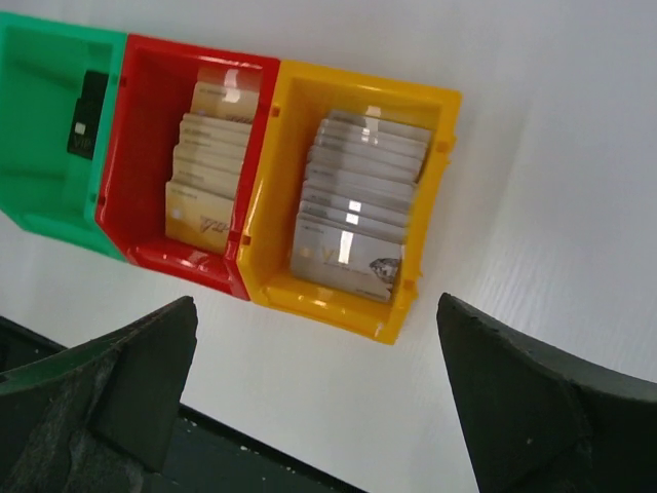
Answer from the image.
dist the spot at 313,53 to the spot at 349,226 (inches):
6
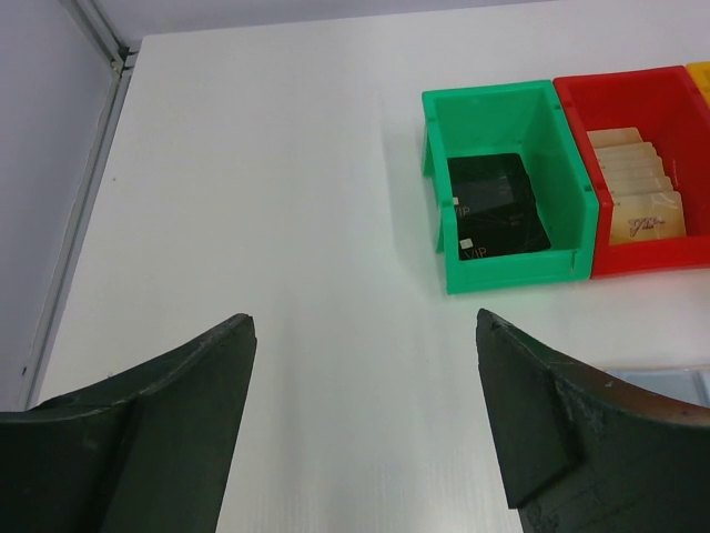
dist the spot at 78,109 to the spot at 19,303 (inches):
10
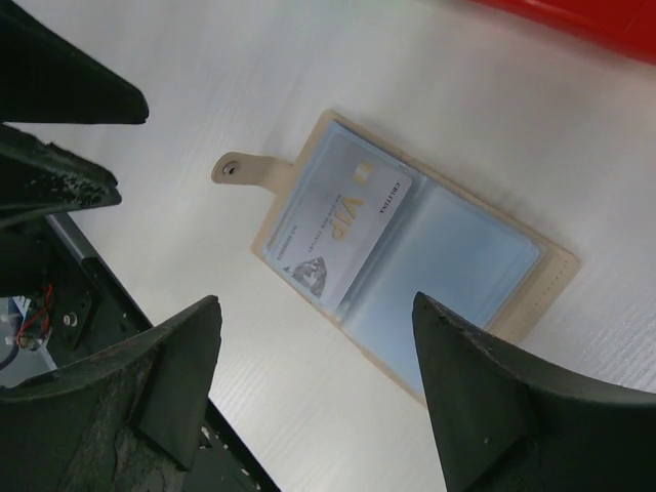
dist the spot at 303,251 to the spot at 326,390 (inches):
3
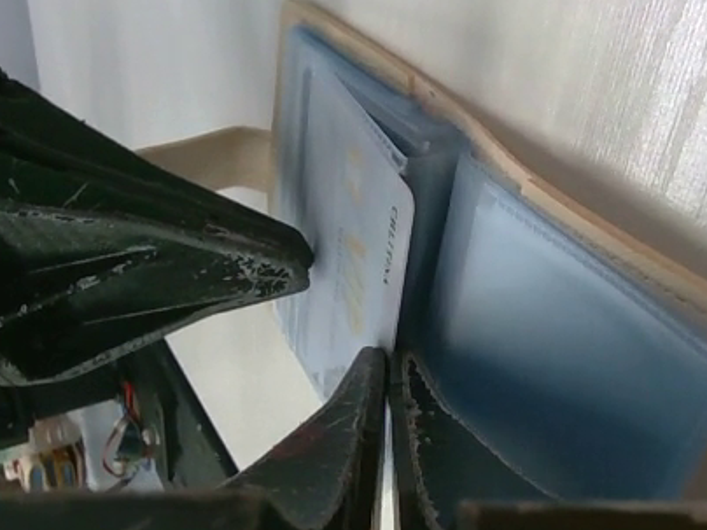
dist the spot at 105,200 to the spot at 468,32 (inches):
3
